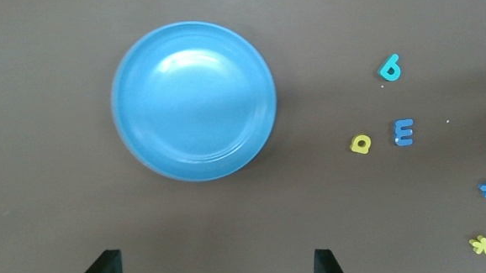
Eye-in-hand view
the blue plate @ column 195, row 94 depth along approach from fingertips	25.7 cm
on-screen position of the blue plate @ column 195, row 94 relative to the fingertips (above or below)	above
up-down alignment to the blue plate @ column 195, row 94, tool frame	9.0 cm up
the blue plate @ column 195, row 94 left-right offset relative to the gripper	4.6 cm to the left
